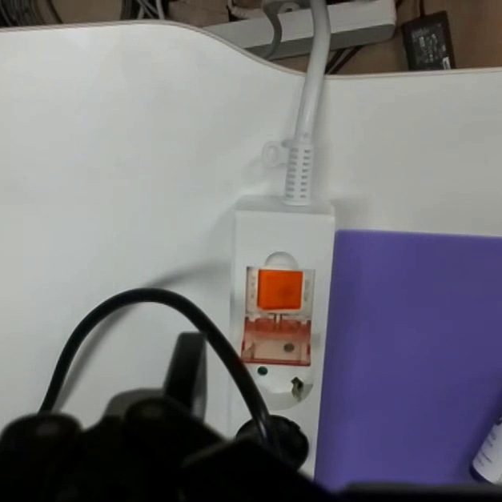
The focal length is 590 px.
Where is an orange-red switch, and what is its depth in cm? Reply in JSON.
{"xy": [280, 283], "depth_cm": 28.8}
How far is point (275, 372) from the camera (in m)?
0.30
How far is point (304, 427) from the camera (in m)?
0.31
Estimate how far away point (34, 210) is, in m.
0.32
